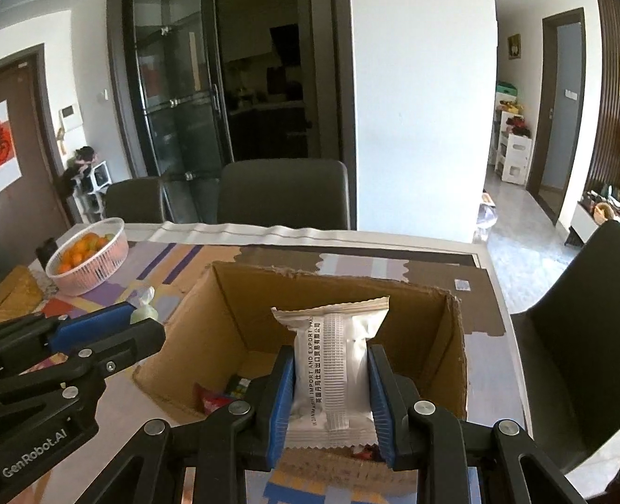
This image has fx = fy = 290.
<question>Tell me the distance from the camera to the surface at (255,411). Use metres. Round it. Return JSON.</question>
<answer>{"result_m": 0.07}</answer>
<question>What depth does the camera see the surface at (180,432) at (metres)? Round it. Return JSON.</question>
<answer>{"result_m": 0.06}</answer>
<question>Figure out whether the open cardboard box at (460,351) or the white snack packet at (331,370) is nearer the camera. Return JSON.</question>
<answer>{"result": "white snack packet"}</answer>
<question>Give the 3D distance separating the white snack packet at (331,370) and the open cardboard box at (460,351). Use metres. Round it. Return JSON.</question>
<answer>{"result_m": 0.12}</answer>
